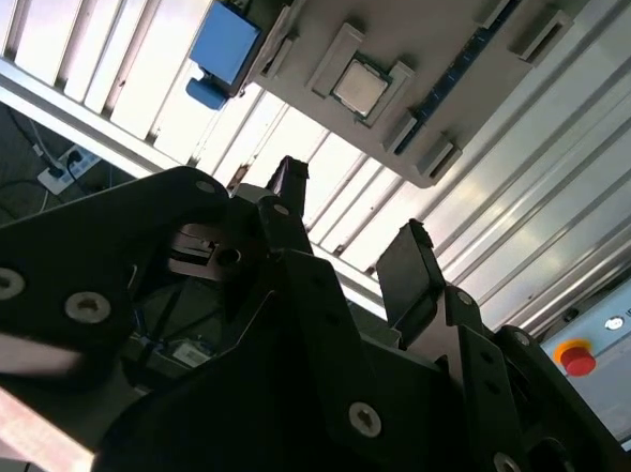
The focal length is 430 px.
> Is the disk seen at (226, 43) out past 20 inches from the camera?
No.
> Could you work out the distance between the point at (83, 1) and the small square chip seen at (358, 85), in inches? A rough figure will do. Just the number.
8
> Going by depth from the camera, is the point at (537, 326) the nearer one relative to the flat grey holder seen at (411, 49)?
No.
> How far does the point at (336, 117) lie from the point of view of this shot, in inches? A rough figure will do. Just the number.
13
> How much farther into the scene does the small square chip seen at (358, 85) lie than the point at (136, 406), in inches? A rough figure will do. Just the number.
10
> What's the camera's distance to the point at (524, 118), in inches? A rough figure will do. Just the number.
14
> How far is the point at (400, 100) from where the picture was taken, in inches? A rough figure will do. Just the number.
13
